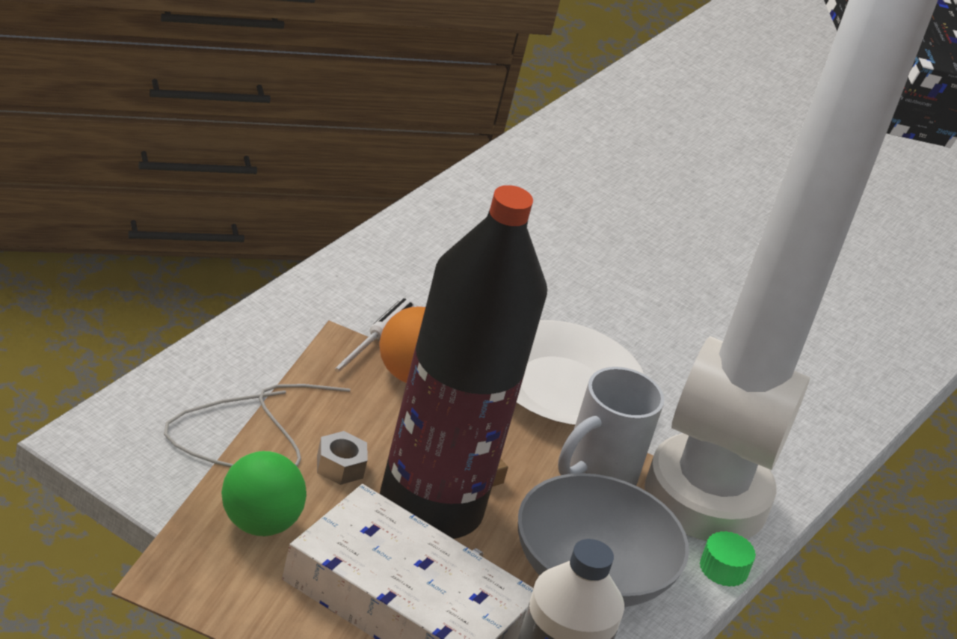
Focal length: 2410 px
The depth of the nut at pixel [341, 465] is 6.4 ft.
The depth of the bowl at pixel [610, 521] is 6.5 ft.
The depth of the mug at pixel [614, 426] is 6.5 ft.
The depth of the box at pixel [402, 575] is 6.0 ft.
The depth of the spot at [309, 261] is 7.2 ft.
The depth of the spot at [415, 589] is 6.0 ft.
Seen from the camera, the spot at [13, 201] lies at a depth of 11.1 ft.
